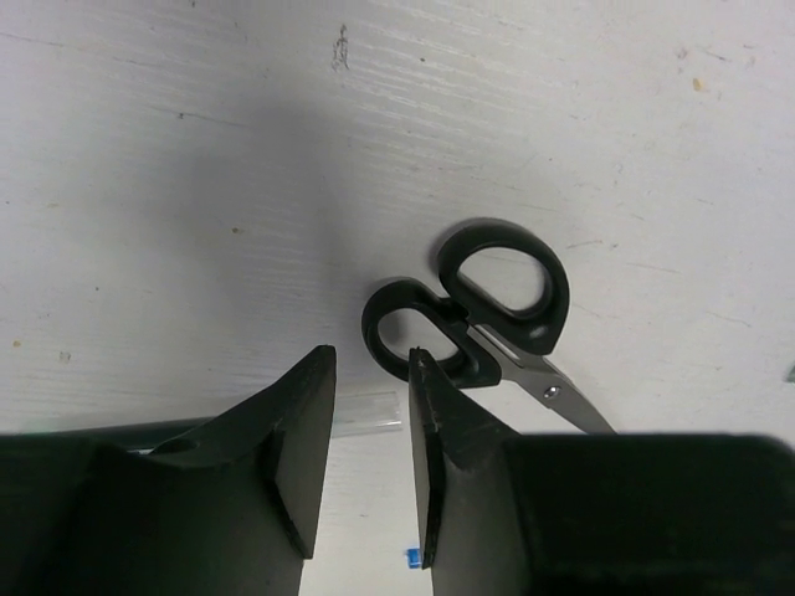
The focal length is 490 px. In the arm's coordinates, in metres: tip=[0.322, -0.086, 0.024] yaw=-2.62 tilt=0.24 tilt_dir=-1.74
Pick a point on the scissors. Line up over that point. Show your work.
Scissors: pixel (501, 342)
Spot straight below the gripper: (367, 337)
Offset right in the picture ≈ 0.046 m
Offset up in the picture ≈ -0.010 m
Picture right, in the arm's axes = (cos(yaw), sin(yaw)) = (cos(-2.62), sin(-2.62)) = (-0.867, -0.498)
Picture up, in the arm's axes = (-sin(yaw), cos(yaw)) = (0.498, -0.867)
Move = offset right · picture right + offset up · picture up = 0.046 · (-0.867, -0.498) + (-0.010) · (0.498, -0.867) = (-0.045, -0.014) m
Goal = tip + move = (0.322, -0.086) + (-0.045, -0.014) = (0.277, -0.100) m
Length of the move = √((-0.045)² + (-0.014)²) = 0.047 m
Lined up before the move (within 0.02 m)? 0.047 ≥ 0.02, so no
